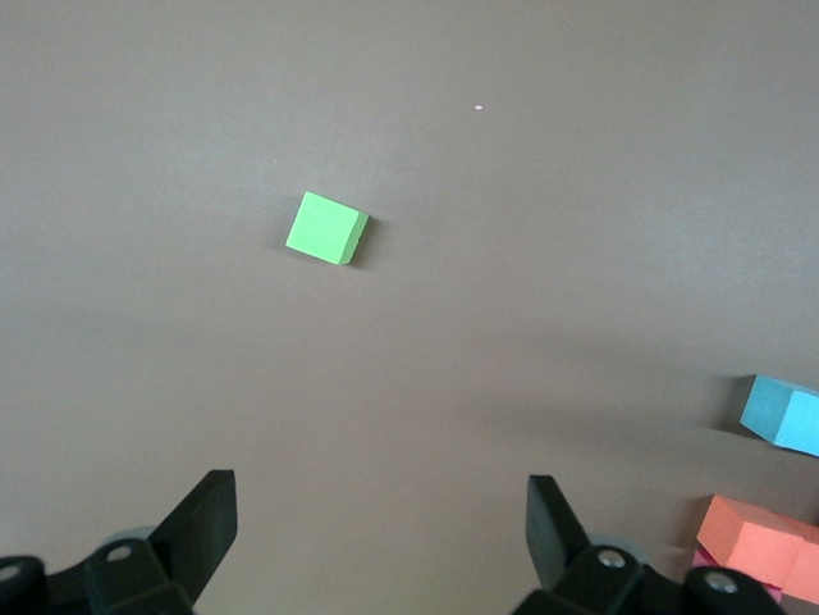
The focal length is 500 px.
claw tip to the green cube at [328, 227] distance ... 15.1 in
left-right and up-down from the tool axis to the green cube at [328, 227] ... left 3.1 in, up 4.7 in
